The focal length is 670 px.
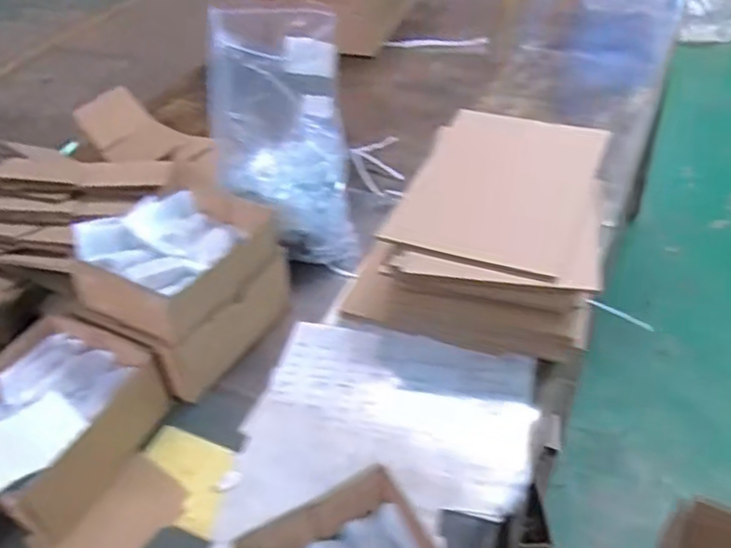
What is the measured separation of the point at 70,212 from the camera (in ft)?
2.683

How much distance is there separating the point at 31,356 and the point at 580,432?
4.166 ft

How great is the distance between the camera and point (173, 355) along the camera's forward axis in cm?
69.6

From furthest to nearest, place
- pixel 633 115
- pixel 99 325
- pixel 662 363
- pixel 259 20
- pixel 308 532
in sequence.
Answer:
pixel 662 363 → pixel 633 115 → pixel 259 20 → pixel 99 325 → pixel 308 532

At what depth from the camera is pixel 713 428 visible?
1533 mm

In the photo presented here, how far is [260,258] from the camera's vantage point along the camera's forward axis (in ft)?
2.512

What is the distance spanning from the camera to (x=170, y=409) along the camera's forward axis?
28.59 inches

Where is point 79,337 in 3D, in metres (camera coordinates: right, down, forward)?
(-0.321, 0.071, 0.754)

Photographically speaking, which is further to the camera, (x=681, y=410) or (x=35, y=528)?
(x=681, y=410)

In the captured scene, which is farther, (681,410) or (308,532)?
(681,410)

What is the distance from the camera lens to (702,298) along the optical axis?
6.111ft

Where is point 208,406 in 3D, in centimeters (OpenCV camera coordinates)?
(-17.7, 15.0, 75.7)

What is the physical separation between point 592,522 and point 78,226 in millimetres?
1100

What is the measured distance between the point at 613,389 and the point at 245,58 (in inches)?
51.84

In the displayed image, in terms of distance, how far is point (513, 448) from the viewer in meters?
0.675

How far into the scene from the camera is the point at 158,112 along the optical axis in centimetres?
126.3

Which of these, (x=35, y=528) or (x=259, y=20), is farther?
(x=259, y=20)

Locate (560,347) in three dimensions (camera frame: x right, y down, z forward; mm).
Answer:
(218, 82, 753)

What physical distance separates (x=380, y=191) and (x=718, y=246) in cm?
137.5

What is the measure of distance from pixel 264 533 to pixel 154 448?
200 millimetres

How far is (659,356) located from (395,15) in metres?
1.109

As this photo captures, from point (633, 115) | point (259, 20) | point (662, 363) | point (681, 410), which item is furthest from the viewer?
point (662, 363)

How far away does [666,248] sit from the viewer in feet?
6.617
